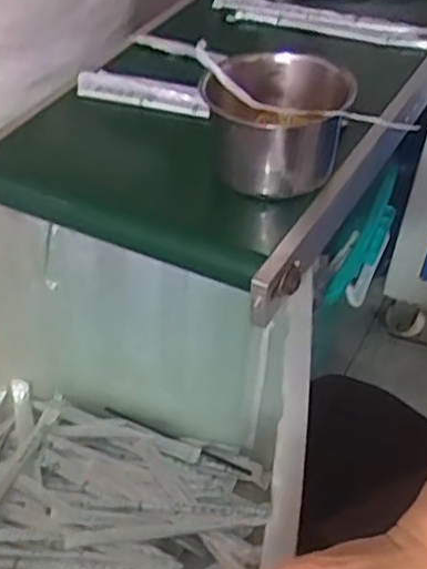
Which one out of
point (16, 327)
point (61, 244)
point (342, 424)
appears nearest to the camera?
point (342, 424)

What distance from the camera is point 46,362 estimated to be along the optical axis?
972mm

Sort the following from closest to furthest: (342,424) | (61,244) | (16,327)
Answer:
(342,424)
(61,244)
(16,327)

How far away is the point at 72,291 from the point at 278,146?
387 mm

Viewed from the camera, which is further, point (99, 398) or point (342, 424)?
point (99, 398)

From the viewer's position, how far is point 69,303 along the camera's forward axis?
902mm

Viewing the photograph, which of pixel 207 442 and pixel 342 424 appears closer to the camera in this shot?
pixel 342 424

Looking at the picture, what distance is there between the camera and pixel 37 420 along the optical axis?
98.4cm

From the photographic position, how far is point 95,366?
96.2 centimetres

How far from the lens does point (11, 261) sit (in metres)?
0.873

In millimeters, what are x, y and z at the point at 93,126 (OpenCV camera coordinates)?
(-128, -159, 775)

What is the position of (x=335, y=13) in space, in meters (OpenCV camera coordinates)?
(0.150, -0.320, 0.936)

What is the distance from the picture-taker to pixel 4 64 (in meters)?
1.041

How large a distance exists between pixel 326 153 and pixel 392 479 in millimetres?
284

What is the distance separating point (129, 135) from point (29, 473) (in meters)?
0.452

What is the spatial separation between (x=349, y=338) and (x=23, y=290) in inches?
24.09

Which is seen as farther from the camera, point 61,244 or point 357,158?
point 61,244

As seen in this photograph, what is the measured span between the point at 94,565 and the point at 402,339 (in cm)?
65.1

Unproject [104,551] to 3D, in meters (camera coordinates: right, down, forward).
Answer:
(-0.137, 0.334, 0.800)

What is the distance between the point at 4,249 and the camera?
2.821ft

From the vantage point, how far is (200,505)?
2.833 ft

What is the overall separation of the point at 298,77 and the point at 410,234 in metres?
0.421

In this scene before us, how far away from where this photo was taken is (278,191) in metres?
0.642
